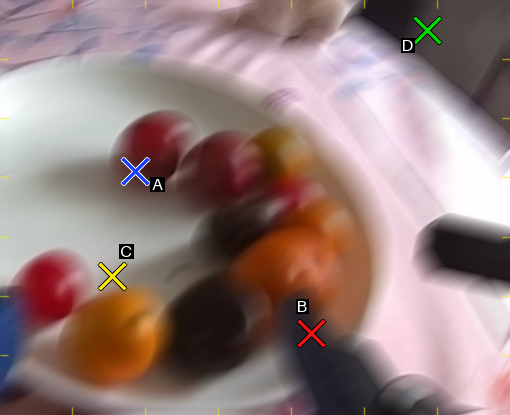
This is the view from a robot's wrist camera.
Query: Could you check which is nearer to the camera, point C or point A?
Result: That would be point C.
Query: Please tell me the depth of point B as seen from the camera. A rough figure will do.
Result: 10 centimeters from the camera.
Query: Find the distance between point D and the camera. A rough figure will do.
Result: 161 centimeters.
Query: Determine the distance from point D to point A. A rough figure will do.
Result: The distance is about 167 centimeters.
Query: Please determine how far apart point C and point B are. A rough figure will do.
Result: Just about 14 centimeters.
